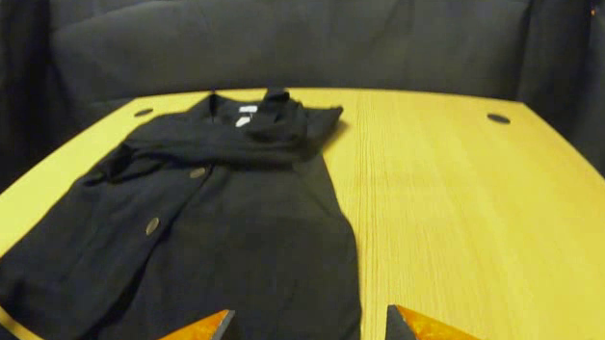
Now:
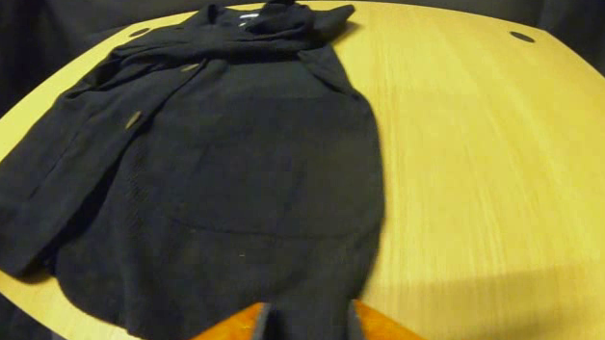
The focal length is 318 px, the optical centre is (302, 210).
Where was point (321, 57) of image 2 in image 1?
[312, 170]
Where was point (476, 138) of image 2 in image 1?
[442, 246]
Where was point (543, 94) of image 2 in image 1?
[512, 185]
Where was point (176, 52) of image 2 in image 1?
[184, 155]
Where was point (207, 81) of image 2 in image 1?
[214, 190]
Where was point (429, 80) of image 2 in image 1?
[406, 187]
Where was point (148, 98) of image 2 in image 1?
[164, 204]
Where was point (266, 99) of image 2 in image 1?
[266, 214]
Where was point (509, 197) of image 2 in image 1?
[464, 299]
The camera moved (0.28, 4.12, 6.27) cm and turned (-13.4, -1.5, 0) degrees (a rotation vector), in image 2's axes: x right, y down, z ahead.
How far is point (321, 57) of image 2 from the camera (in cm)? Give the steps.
Same point in image 1: (312, 170)
Lens distortion: too large to triangulate
Depth by eye ≈ 33.1 cm
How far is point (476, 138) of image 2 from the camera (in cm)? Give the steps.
Same point in image 1: (442, 246)
Lens distortion: too large to triangulate
Depth by eye ≈ 23.5 cm
